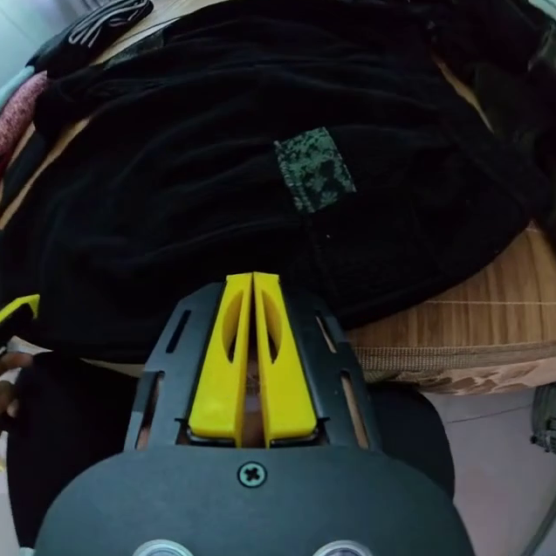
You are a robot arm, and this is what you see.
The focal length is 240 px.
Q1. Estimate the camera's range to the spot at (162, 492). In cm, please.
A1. 3.7

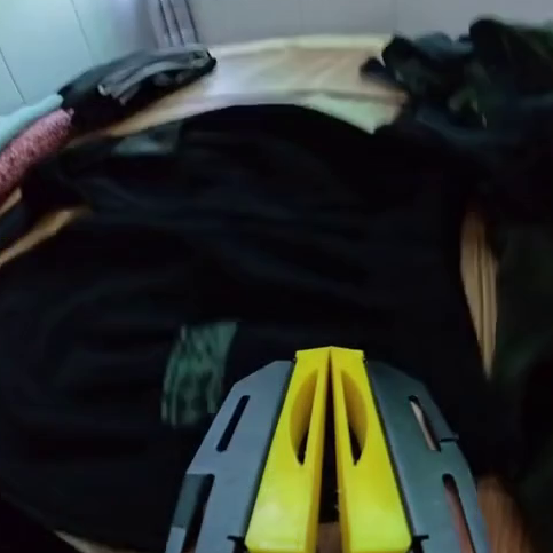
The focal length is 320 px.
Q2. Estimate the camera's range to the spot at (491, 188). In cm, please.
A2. 35.0

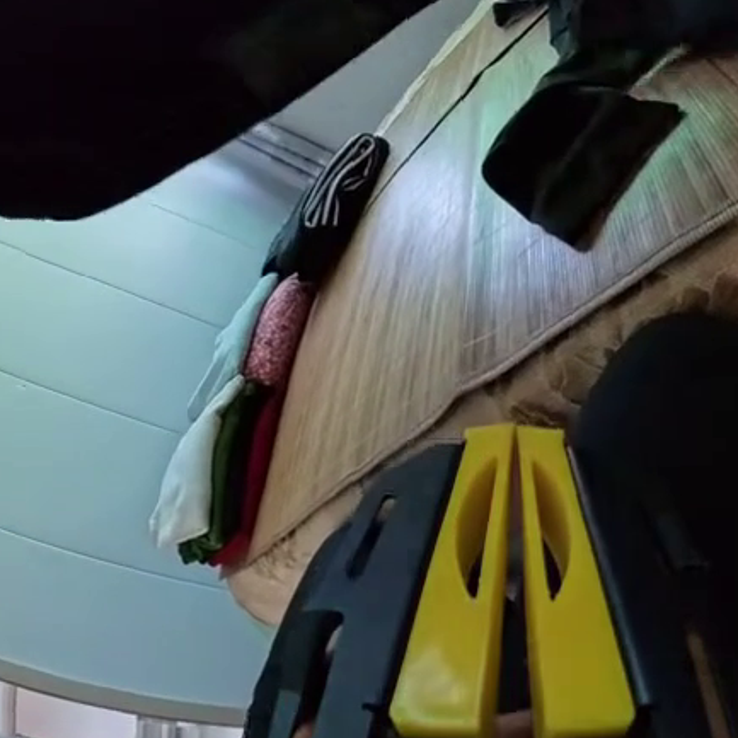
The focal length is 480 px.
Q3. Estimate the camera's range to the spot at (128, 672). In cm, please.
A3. 167.3

